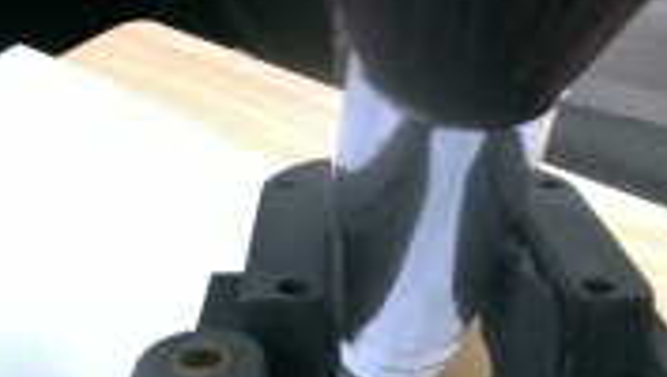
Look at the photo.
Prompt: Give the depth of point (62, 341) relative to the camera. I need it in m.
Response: 0.366 m

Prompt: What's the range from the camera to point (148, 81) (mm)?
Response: 586 mm

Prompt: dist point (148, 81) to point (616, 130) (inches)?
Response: 49.8 in

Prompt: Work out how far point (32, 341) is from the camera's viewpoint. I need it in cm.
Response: 36.8 cm

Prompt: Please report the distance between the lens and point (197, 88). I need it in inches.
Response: 22.3 in

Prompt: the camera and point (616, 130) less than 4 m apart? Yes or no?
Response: yes

